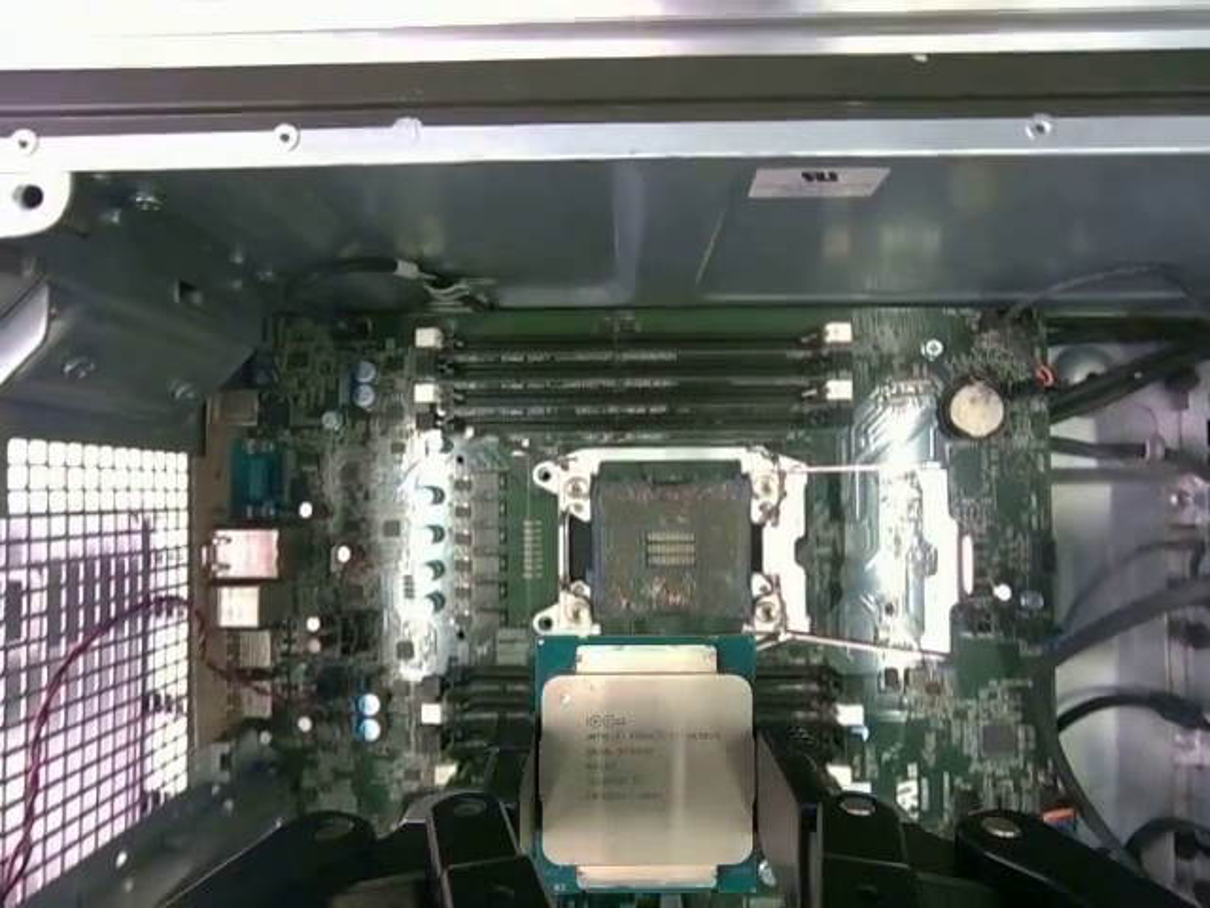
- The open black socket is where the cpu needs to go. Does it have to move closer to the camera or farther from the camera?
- farther
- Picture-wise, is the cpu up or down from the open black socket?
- down
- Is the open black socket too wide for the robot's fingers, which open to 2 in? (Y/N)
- Y
